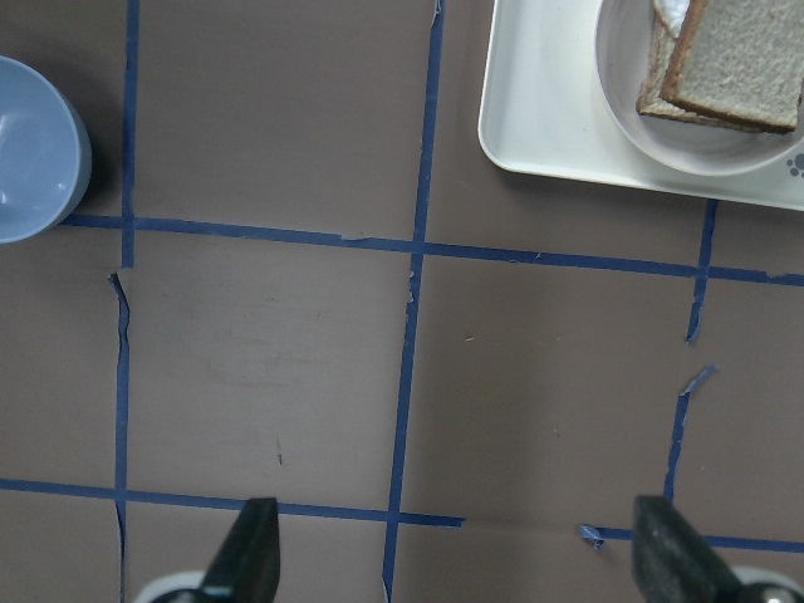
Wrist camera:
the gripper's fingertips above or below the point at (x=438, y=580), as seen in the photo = above
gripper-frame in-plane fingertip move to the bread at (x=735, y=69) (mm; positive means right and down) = 238, -205
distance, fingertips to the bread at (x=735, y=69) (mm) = 435
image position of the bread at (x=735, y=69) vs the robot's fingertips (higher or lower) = higher
